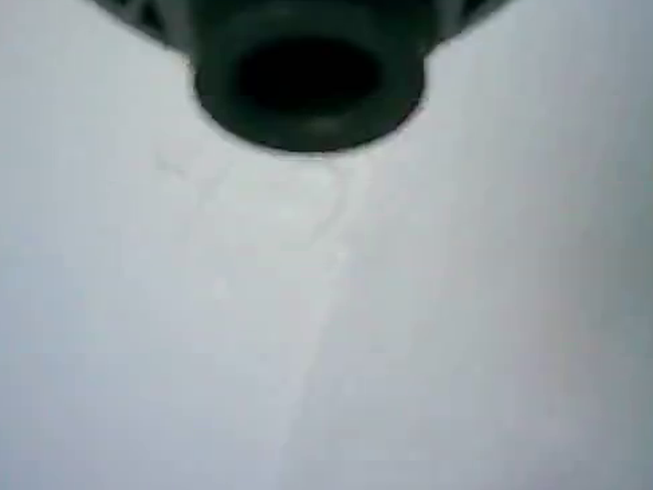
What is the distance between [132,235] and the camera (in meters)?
0.283

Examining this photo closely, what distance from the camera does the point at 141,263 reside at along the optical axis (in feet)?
0.919

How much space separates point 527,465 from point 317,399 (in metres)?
0.103

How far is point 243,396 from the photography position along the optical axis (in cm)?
27.1

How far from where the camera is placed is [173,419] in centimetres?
26.3

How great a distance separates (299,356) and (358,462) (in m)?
0.053

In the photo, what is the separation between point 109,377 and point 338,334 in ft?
0.341

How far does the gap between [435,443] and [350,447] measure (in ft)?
0.130

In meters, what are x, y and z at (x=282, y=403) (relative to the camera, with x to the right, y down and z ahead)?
(-0.020, 0.071, 0.274)

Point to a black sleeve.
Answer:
(306, 83)

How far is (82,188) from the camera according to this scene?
0.285 m

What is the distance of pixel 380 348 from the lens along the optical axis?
290 mm

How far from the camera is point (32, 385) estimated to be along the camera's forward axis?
25.6cm

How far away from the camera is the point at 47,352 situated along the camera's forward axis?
26.1 centimetres

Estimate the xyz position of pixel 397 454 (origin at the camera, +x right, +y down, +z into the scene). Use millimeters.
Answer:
(32, 94, 276)
